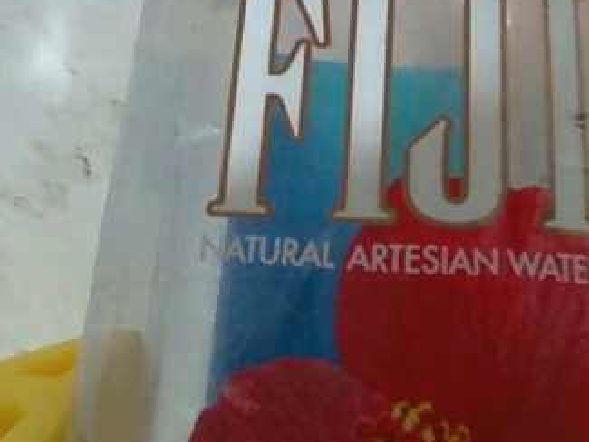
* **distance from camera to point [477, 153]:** 6.2 cm
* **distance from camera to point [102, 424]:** 6.6 cm
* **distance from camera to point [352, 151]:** 6.2 cm
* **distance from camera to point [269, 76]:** 6.5 cm
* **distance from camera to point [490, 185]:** 6.2 cm
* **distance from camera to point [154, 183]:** 6.8 cm
